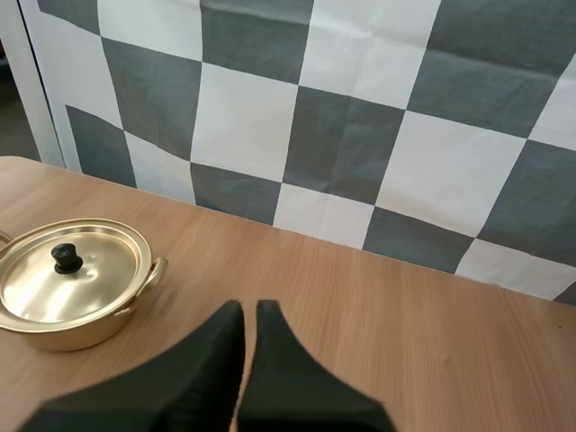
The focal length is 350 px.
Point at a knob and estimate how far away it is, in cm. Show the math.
Location: (68, 263)
Opposite edges: (63, 244), (70, 273)
Apparent size = sqrt((70 - 63)^2 + (273 - 244)^2) = 30 px
Real size: about 3.3 cm
Distance = focal length * real size / apparent size = 350 * 3.3 / 30 = 38.5 cm
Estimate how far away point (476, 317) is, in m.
0.507
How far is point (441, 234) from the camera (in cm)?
54.4
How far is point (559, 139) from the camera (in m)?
0.429
